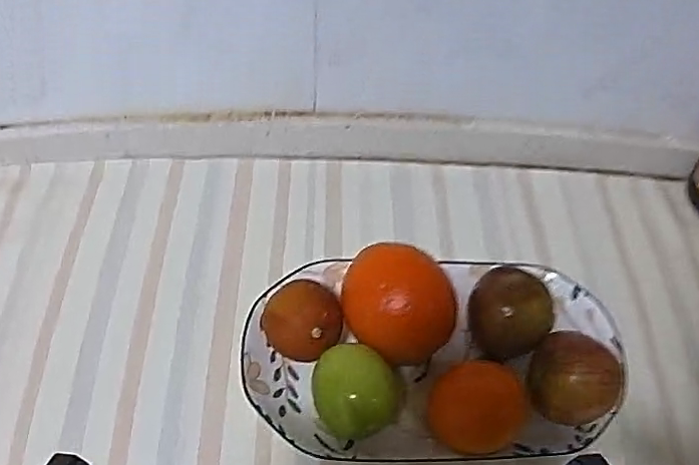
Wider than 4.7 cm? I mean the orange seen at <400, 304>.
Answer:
yes
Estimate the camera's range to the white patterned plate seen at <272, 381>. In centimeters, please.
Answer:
approx. 41.1 cm
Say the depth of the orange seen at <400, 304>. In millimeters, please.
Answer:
approx. 384 mm
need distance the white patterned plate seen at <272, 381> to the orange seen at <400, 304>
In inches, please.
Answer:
approx. 4.0 in
